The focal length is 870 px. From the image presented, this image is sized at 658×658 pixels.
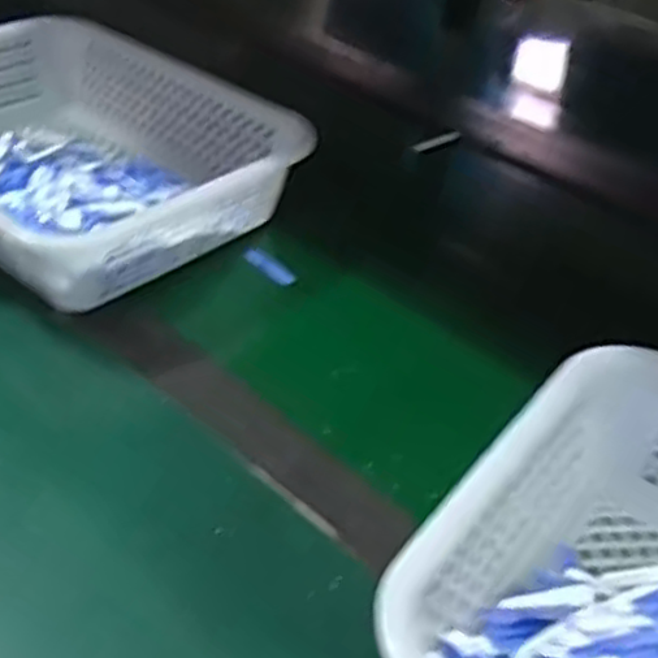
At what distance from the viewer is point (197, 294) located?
651 mm

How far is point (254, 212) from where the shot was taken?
2.219 ft

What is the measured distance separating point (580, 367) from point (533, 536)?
0.093 m

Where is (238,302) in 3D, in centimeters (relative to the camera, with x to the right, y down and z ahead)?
(-6.8, -2.0, 64.3)

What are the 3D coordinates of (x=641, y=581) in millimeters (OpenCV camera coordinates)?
(161, 130, 472)

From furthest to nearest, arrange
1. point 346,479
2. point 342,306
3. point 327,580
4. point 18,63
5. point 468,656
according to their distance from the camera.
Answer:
point 18,63 > point 342,306 > point 346,479 > point 327,580 > point 468,656

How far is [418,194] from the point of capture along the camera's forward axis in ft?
4.664

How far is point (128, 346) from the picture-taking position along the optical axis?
0.598 m

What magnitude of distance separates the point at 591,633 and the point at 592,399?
12.3 cm

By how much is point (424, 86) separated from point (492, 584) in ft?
3.532

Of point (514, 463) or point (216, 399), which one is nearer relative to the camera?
point (514, 463)

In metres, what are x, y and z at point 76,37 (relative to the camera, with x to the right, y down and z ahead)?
(-0.248, -0.286, 0.818)

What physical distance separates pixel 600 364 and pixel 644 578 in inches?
4.41

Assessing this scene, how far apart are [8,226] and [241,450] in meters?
0.224

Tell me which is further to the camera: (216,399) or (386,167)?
(386,167)

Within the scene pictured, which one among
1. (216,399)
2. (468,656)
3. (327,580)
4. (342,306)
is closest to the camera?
(468,656)

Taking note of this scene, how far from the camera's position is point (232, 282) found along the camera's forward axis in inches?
25.95

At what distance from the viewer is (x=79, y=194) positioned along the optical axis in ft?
2.050

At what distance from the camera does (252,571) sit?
0.458m

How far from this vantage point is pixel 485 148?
4.645 ft

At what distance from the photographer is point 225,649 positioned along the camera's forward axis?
42.3 cm

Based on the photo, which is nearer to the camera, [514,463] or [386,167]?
[514,463]

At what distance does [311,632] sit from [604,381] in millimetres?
205
